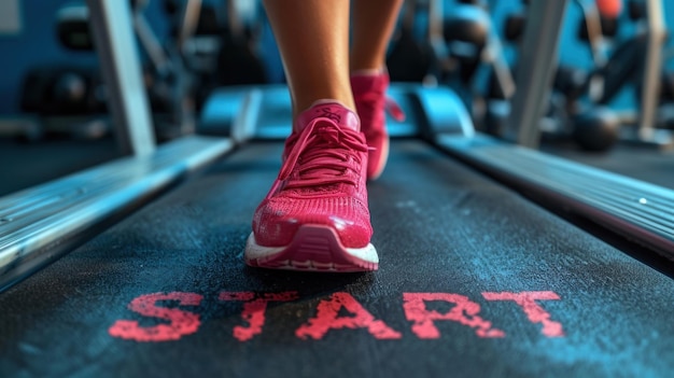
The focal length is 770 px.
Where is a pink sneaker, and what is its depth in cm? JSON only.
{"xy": [318, 199], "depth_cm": 62.8}
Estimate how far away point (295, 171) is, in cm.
66.7
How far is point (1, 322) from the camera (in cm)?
53.7
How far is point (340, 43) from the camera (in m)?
0.698
